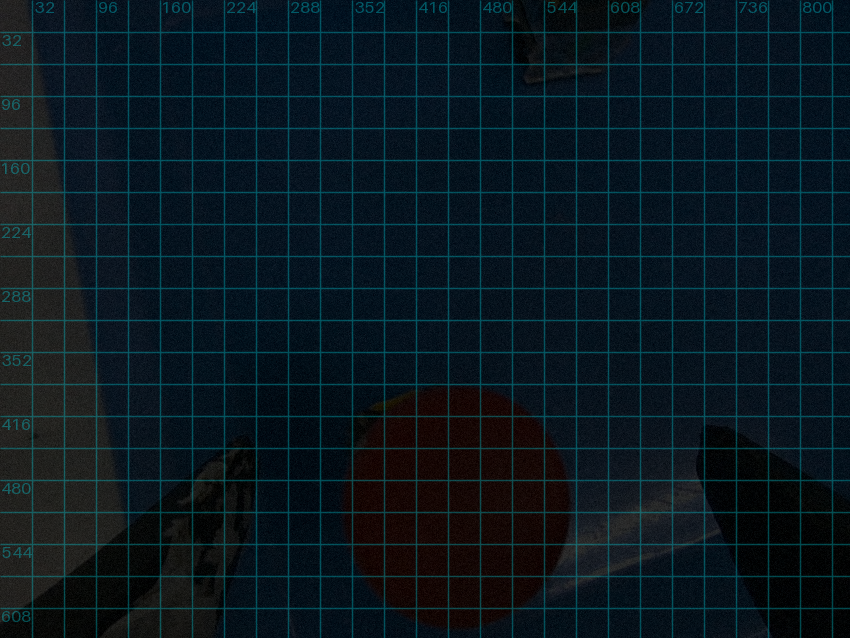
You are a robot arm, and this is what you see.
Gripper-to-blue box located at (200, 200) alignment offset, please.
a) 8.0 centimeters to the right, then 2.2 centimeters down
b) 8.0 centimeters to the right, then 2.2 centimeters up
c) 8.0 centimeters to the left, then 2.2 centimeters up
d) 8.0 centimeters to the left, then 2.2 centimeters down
c)
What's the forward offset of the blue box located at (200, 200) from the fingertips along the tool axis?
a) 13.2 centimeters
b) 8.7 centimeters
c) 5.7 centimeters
b)
